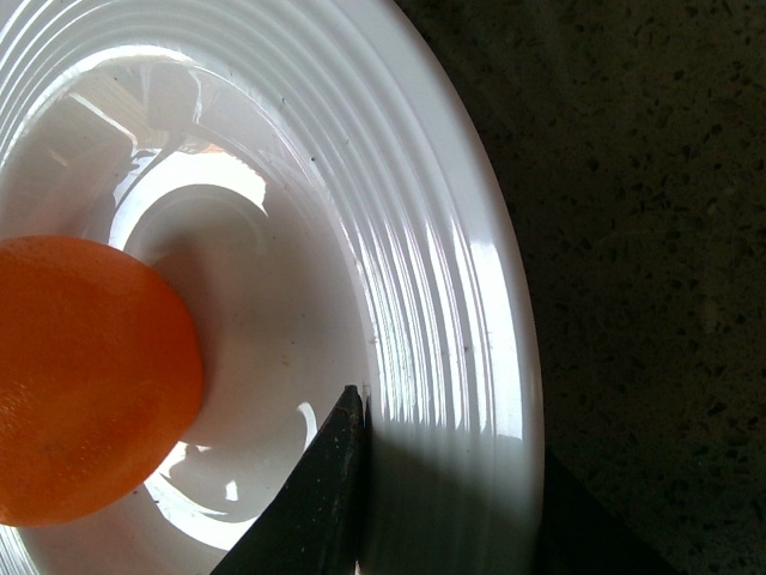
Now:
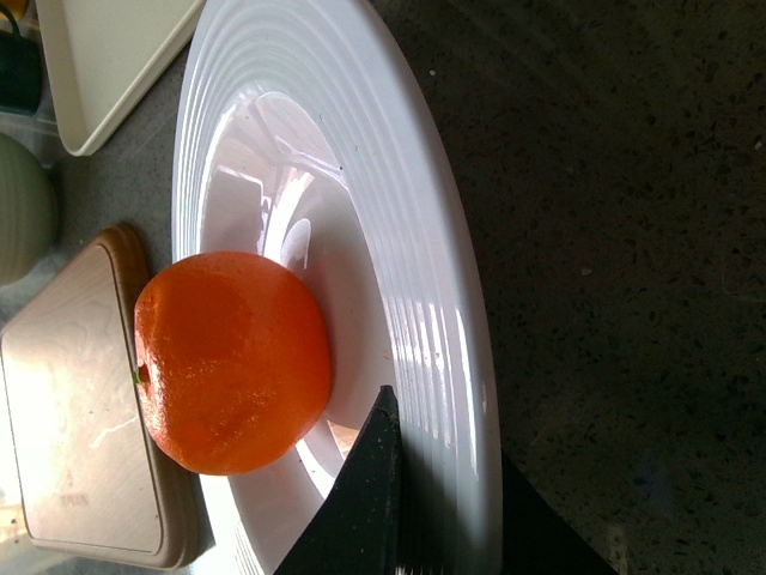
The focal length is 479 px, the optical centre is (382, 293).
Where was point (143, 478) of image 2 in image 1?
out of view
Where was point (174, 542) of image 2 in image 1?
out of view
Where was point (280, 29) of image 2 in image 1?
out of view
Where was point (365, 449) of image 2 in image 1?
on the gripper
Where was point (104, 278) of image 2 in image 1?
out of view
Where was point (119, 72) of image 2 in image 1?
out of view
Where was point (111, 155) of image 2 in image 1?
out of view
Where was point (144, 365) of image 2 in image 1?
out of view
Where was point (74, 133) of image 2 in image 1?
out of view
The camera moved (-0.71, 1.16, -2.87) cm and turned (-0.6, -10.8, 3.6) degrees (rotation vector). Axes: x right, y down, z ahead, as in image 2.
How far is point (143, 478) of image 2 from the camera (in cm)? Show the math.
Match in image 1: out of view, so can't triangulate
Estimated depth ≈ 28.7 cm
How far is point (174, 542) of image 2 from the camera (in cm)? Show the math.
Match in image 1: out of view, so can't triangulate
Estimated depth ≈ 26.9 cm
